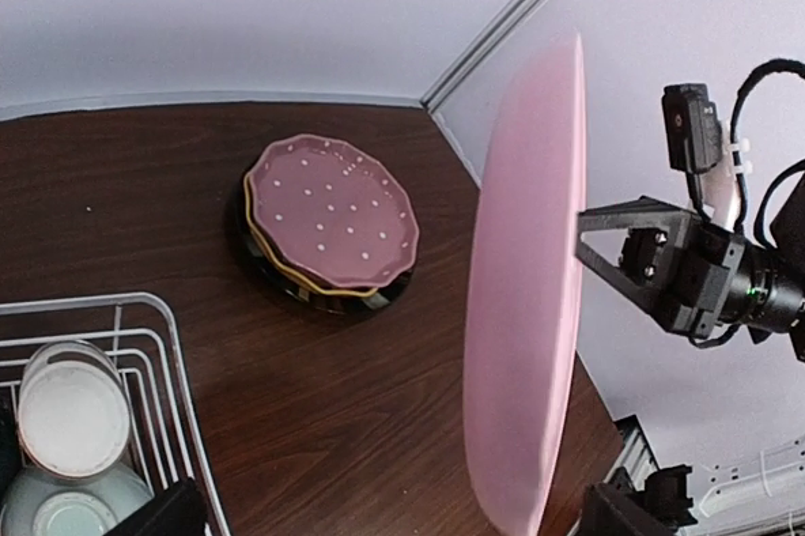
**Question:** Would the NumPy slice img[:, :img.shape[1] // 2] include the part of the dish rack at pixel [8, 325]?
(A) no
(B) yes
**Answer:** (B) yes

**Question:** Suppose the planner mirrors the frame horizontally. Which side, right or left, holds the dish rack at pixel [8, 325]?
(A) right
(B) left
**Answer:** (A) right

